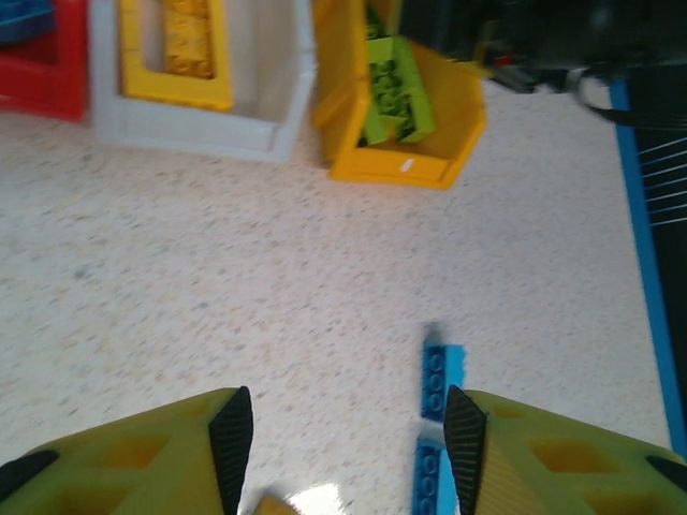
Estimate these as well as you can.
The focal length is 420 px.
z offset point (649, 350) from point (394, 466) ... 0.214 meters
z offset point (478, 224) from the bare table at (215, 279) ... 0.134 meters
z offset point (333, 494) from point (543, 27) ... 0.099 meters
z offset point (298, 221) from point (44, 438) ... 0.096 meters
